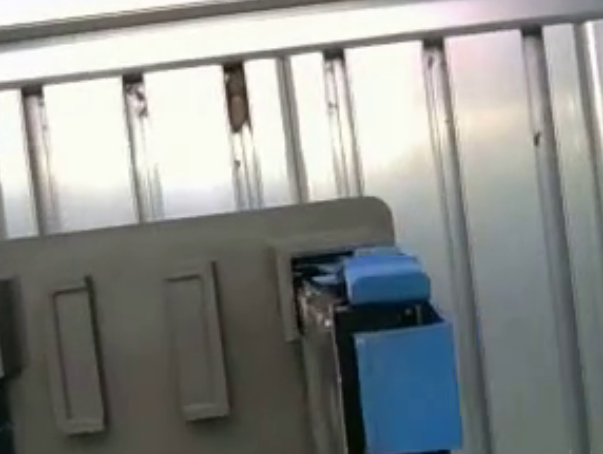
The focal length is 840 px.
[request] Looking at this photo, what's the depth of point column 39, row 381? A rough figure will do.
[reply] About 0.32 metres from the camera.
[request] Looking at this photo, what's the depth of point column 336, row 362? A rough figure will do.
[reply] About 0.18 metres from the camera.
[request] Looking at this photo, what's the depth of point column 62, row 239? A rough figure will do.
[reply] About 0.32 metres from the camera.
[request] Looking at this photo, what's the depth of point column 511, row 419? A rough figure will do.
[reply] About 0.33 metres from the camera.
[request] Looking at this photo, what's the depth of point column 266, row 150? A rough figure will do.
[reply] About 0.33 metres from the camera.
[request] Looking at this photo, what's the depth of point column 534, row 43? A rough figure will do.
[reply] About 0.34 metres from the camera.
